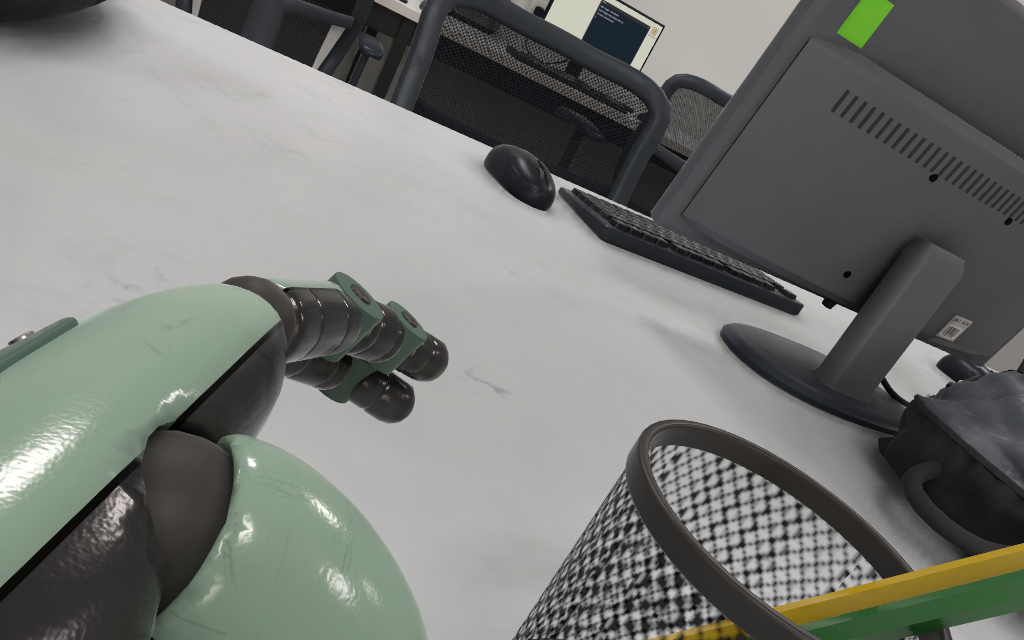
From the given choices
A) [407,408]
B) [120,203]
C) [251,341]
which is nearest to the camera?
[251,341]

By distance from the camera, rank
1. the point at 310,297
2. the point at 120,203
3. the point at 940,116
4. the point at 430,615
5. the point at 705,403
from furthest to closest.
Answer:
the point at 940,116
the point at 705,403
the point at 120,203
the point at 430,615
the point at 310,297

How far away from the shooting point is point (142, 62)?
600 millimetres

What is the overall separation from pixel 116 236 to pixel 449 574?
0.221m

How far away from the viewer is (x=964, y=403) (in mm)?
549

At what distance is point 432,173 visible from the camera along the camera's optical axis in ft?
2.381

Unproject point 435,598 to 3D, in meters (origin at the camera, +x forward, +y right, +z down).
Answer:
(0.253, -0.025, 0.090)

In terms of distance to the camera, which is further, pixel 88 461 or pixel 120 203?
pixel 120 203

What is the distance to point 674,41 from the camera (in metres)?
3.190

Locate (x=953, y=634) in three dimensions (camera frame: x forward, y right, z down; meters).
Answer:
(0.408, 0.230, 0.164)

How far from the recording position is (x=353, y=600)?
7.7cm

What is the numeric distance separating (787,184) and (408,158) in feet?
1.105

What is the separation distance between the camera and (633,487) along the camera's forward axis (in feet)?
0.578

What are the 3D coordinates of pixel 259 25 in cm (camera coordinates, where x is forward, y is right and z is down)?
(183.7, -59.2, -69.0)

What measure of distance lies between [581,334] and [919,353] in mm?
847

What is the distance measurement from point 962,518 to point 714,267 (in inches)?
16.84

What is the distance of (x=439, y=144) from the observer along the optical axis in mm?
848

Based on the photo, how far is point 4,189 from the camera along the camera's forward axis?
34.5 cm

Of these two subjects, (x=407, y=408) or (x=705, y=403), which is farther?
(x=705, y=403)

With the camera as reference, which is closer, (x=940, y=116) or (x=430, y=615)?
(x=430, y=615)

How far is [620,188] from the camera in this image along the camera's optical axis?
132.7 centimetres

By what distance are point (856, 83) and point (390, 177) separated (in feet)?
1.197

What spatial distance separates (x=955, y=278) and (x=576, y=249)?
321mm
